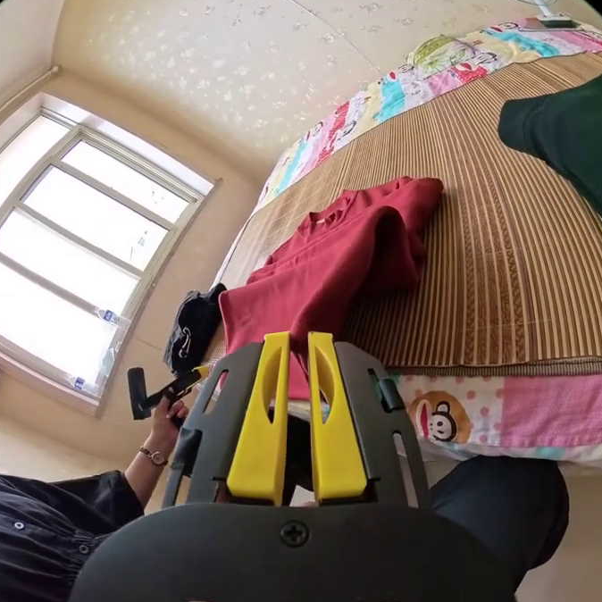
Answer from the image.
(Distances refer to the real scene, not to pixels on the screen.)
distance the spot at (516, 366) to the spot at (112, 254)	194.8 centimeters
closer to camera (the spot at (212, 206) vs the spot at (488, 226))	The spot at (488, 226)
d(the spot at (241, 214), the spot at (379, 288))	173.7 centimeters
